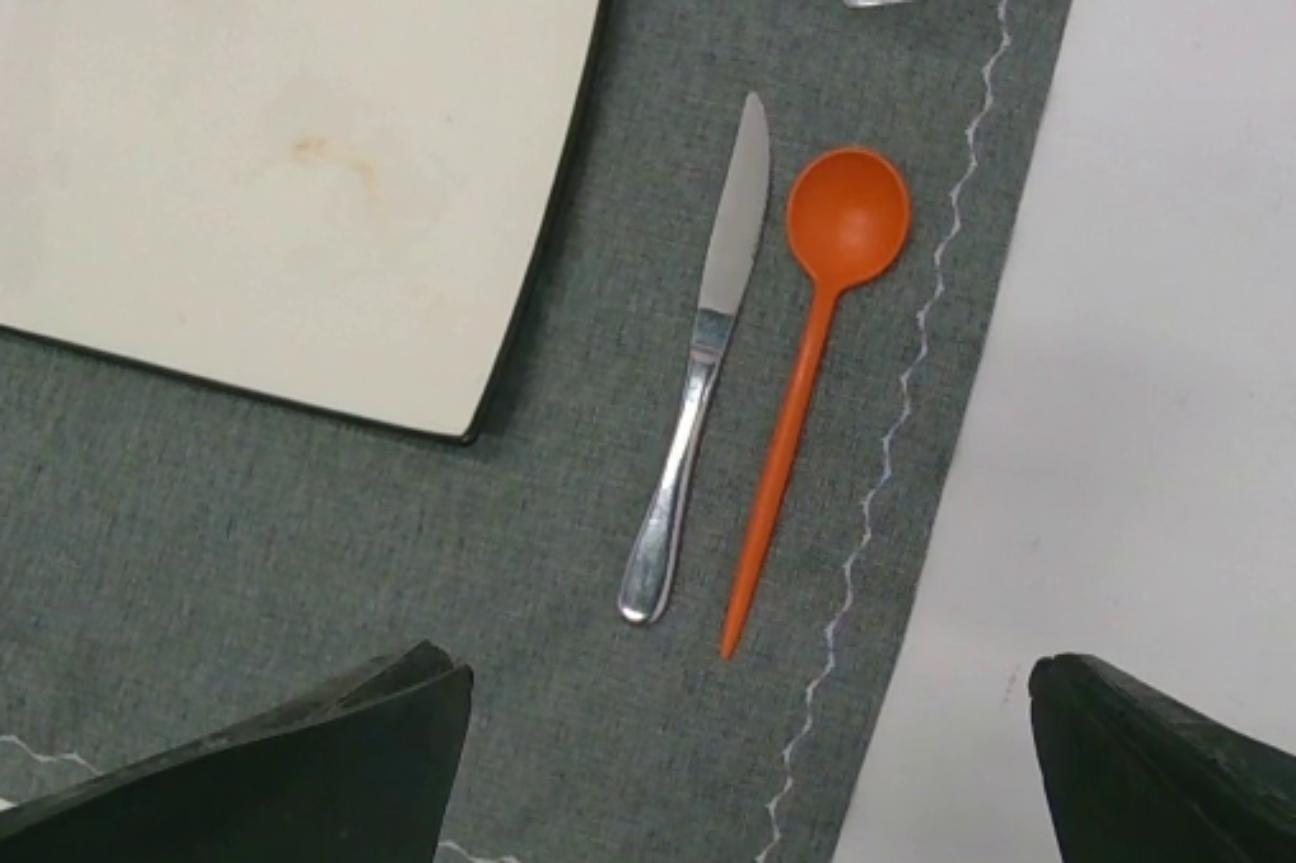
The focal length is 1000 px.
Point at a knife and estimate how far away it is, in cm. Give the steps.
Position in the image: (648, 581)
Opposite edges: (636, 621), (766, 113)
Size in the image = sqrt((766 - 636)^2 + (621 - 113)^2) = 524 px
Physical size ≈ 18.2 cm
Depth = focal length * physical size / size in the image = 1000 * 18.2 / 524 = 34.7 cm
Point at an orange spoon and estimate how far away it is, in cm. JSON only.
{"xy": [851, 199], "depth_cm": 33.6}
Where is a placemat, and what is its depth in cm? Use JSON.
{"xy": [184, 551], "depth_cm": 34.7}
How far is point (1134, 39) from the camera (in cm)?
34.9
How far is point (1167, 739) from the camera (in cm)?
10.4
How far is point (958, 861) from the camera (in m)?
0.345
